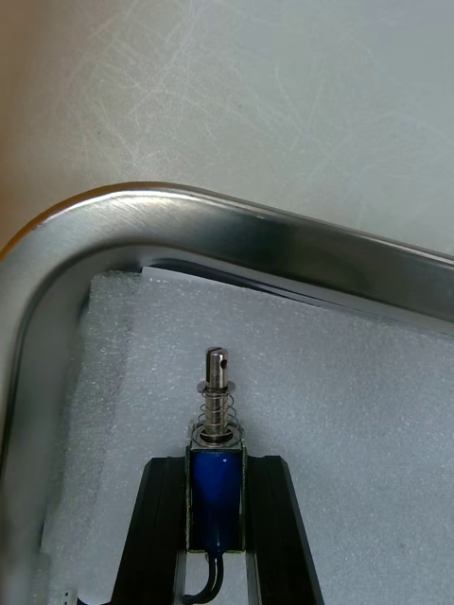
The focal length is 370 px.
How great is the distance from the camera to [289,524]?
0.255 ft

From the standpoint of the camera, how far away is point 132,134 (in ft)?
0.32

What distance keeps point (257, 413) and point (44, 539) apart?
79 millimetres

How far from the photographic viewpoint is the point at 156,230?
0.07 m

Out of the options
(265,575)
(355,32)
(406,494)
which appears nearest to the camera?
(265,575)

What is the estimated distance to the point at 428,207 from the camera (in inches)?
3.86

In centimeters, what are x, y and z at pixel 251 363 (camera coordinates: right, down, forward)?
(0.9, 2.0, 10.3)

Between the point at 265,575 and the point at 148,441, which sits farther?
the point at 148,441

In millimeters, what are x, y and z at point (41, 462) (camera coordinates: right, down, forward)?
(-48, 46, 100)

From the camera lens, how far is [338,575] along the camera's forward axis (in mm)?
117

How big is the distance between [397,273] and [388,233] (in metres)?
0.03

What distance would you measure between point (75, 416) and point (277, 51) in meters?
0.11

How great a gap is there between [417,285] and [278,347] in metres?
0.04

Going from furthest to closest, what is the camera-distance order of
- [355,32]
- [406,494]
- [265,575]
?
[406,494] > [355,32] > [265,575]

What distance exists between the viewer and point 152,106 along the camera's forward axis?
96 mm

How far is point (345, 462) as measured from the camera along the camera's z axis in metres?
0.11

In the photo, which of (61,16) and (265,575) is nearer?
(265,575)

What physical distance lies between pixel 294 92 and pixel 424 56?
3.2cm

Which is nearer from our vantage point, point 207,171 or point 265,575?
point 265,575

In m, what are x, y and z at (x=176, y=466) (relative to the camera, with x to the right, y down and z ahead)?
(-0.011, 0.045, 0.096)

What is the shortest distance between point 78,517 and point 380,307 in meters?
0.11

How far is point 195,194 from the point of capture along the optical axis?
0.230 feet

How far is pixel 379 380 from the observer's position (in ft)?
0.34
